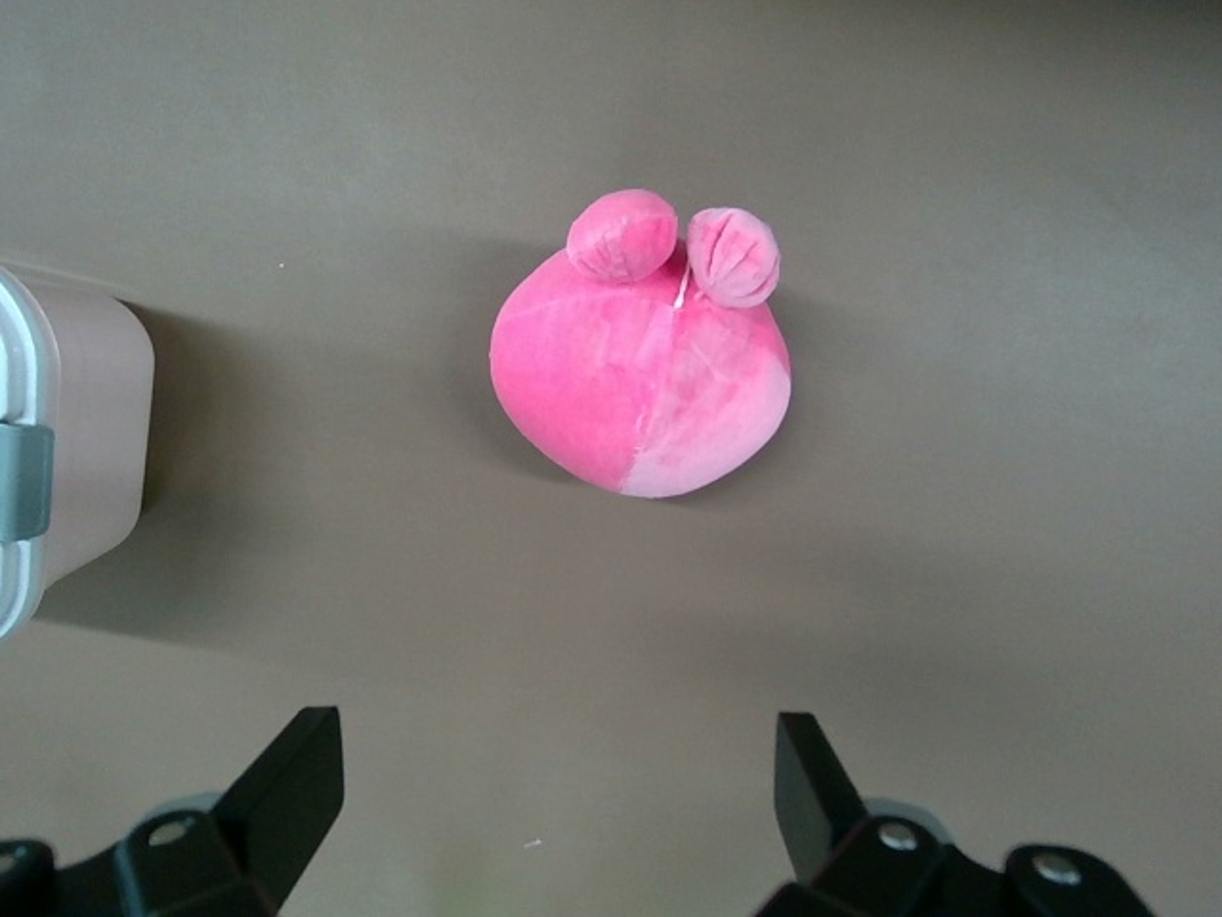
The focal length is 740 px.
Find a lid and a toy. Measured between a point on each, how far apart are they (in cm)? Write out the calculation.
Lid: at (27, 352), depth ≈ 37.7 cm
Toy: at (638, 362), depth ≈ 40.1 cm
Offset across the image ≈ 31.6 cm
Depth offset = 40.1 - 37.7 = 2.4 cm
Total distance = √(offset across the image² + depth offset²) = √(31.6² + 2.4²) = 31.7 cm
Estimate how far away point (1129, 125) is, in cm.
50.4
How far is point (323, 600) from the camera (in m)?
0.571
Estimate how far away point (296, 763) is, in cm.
13.5
